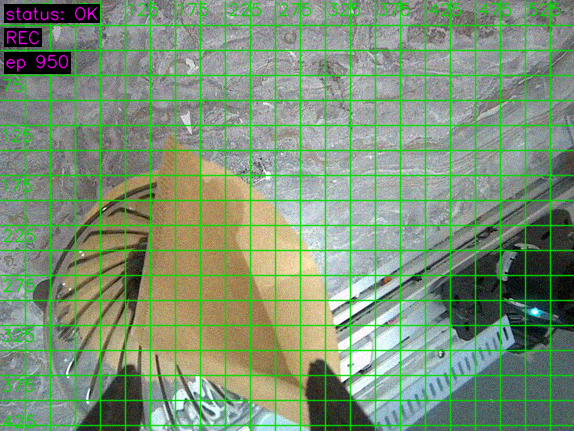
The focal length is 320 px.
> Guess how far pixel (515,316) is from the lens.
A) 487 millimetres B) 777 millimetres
A
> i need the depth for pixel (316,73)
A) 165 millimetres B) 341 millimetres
B
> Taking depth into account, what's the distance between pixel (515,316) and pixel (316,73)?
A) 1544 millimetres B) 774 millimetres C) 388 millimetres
C
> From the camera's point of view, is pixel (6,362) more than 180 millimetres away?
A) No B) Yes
B
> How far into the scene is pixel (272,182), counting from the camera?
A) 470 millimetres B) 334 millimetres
B
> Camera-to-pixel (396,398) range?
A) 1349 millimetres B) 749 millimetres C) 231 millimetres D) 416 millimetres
D
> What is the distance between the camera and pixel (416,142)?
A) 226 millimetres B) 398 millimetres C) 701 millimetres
B
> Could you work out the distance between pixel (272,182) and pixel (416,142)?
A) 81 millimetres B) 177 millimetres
B
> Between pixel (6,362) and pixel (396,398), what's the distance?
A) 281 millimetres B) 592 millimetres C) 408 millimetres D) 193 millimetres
C
